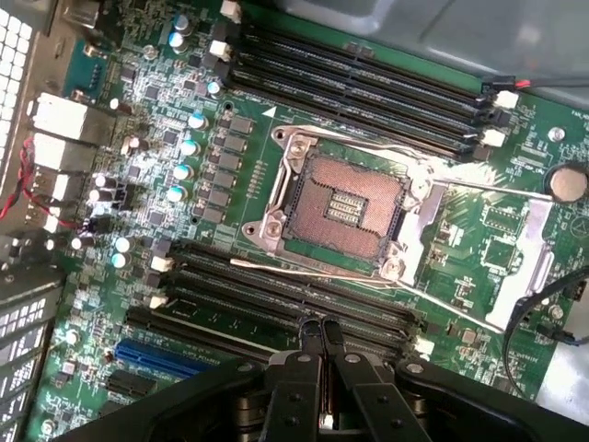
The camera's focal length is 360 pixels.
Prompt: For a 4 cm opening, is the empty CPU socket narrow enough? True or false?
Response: False

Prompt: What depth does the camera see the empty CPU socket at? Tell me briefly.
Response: 20.2 cm or so.

